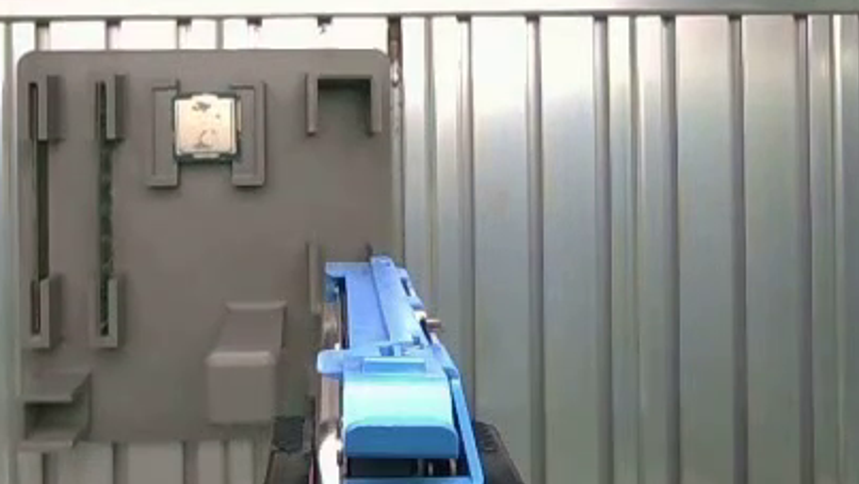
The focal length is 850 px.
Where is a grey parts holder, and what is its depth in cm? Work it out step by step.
Pixel: (199, 180)
Opposite edges: (204, 52), (208, 438)
Size in the image = sqrt((208 - 204)**2 + (438 - 52)**2) = 386 px
Physical size ~ 21.6 cm
Depth = focal length * physical size / size in the image = 850 * 21.6 / 386 = 47.6 cm
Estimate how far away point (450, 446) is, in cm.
12.9
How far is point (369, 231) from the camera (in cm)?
47.5
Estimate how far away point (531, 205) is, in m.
0.487
